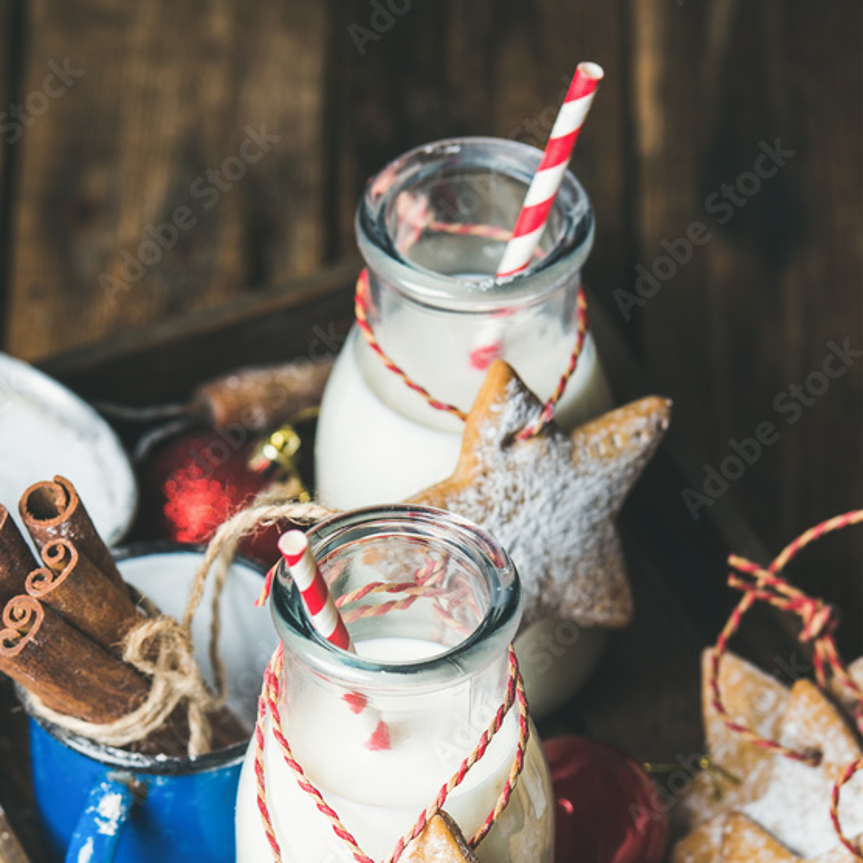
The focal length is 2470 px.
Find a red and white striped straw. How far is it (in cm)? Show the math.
Location: (550, 171)
Edge pixels: (507, 279), (594, 62)
Size in the image = √((594 − 507)² + (279 − 62)²) = 234 px
Actual size ≈ 5.5 cm
Depth = focal length × actual size ÷ size in the image = 2470 × 5.5 ÷ 234 = 58.1 cm
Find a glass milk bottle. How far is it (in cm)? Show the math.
Location: (459, 341)
Edge pixels: (450, 141), (538, 713)
Size in the image = √((538 − 450)² + (713 − 141)²) = 579 px
Actual size ≈ 14.6 cm
Depth = focal length × actual size ÷ size in the image = 2470 × 14.6 ÷ 579 = 62.3 cm
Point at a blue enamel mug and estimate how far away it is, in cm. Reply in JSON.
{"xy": [155, 798], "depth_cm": 59.5}
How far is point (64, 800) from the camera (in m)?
0.613
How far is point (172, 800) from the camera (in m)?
0.595
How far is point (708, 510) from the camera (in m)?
0.675
